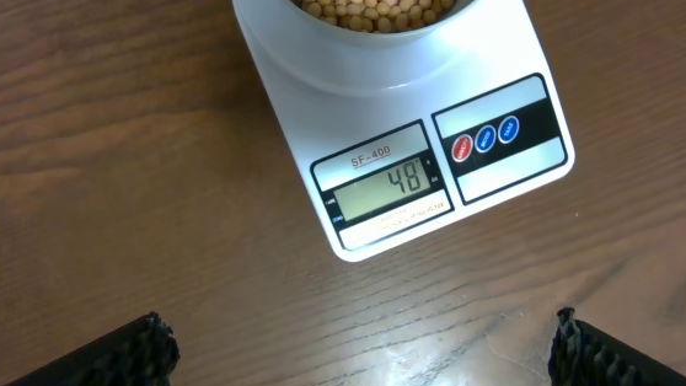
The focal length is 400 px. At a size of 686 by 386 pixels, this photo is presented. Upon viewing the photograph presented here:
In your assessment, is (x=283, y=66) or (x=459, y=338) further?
(x=459, y=338)

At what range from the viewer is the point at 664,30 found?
23.9 cm

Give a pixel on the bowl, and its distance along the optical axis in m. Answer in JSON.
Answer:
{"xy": [338, 54], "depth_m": 0.203}

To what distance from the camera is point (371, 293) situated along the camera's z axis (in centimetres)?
24.0

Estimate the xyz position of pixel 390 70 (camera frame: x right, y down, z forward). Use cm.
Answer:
(2.5, -6.3, 20.8)

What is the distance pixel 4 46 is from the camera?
24.6cm

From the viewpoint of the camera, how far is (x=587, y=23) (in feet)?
0.789

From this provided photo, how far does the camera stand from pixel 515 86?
220 millimetres

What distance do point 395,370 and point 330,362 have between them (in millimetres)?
40

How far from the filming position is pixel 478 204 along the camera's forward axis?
226 mm

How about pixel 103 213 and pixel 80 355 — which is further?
pixel 103 213

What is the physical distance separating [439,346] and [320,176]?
126mm

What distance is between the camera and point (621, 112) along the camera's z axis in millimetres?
239

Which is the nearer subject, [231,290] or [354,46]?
[354,46]

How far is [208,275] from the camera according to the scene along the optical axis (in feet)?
0.793

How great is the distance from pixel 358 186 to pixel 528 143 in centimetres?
10.0

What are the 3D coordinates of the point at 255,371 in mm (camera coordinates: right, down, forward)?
(-53, 108, 240)

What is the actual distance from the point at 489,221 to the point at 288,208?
0.123 meters
